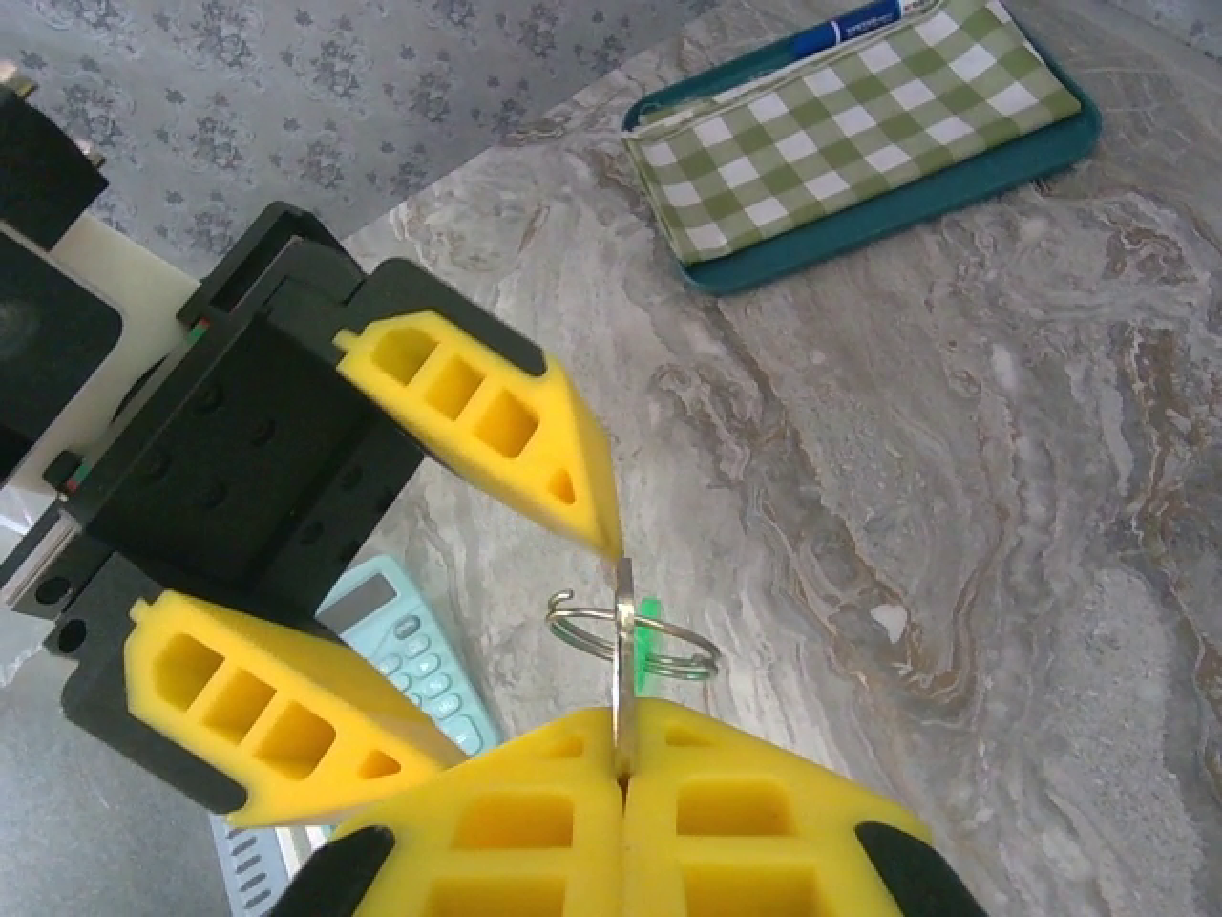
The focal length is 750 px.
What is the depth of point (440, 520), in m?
0.521
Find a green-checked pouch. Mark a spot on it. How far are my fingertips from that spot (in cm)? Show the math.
Where the fingertips would meet: pixel (621, 741), depth ≈ 9.3 cm
Green-checked pouch: pixel (745, 163), depth ≈ 57.8 cm
Ahead = object depth − fingertip depth = 57.8 − 9.3 = 48.5 cm
Right of the fingertips ≈ 10.2 cm
Down from the fingertips ≈ -26.6 cm
Distance = √(ahead² + right² + down²) = √(48.5² + 10.2² + (-26.6)²) = 56.2 cm
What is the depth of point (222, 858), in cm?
45.8
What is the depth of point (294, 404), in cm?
16.2
